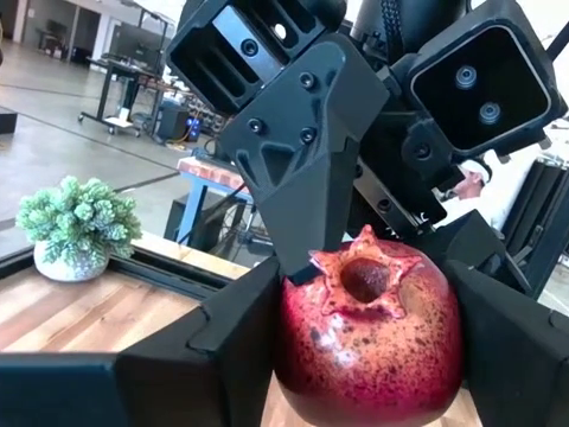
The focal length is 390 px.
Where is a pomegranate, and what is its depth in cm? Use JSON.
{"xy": [368, 357], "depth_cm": 7.7}
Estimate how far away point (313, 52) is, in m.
0.123
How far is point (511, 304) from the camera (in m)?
0.077
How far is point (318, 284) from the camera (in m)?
0.085
